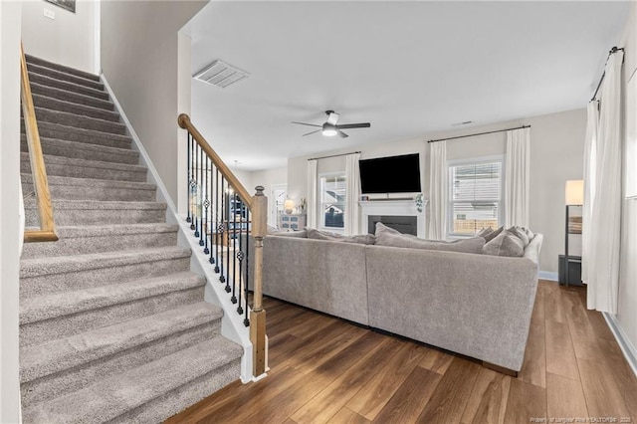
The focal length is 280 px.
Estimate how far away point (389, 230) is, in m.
2.73
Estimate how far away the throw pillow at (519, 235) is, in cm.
283.0
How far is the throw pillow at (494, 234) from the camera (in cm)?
274.4
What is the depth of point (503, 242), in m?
2.02
